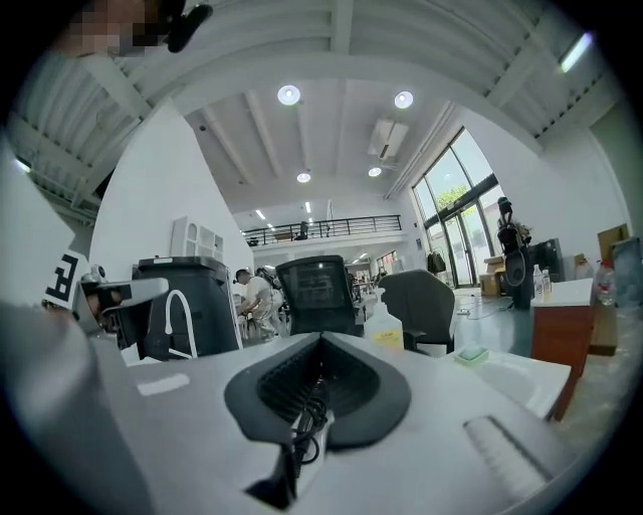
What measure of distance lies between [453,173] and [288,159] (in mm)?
5731

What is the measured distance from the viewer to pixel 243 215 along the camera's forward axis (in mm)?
6550

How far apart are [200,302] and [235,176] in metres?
6.823

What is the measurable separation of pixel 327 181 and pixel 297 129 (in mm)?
2593

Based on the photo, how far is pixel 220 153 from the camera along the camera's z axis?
4.315 meters

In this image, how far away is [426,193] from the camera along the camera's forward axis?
4.950 m

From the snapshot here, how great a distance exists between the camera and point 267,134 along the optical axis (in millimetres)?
4002

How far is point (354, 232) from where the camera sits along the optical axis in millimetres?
6473

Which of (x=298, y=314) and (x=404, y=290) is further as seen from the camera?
(x=298, y=314)

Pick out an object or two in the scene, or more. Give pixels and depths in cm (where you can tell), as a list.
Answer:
- yellow soap bottle (382,323): 36.1 cm
- green soap dish (470,354)

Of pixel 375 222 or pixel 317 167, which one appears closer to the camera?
pixel 317 167

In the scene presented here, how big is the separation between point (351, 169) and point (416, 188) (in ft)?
9.315

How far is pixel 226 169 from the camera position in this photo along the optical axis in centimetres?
507.3

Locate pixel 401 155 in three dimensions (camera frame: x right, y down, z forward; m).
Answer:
(2.976, -3.853, 4.737)

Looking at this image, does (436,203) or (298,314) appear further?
(436,203)

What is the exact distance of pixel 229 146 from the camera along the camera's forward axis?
4.088m

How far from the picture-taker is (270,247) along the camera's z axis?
20.074ft

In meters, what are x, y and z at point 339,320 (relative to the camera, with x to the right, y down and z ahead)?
(0.102, 0.391, 0.897)
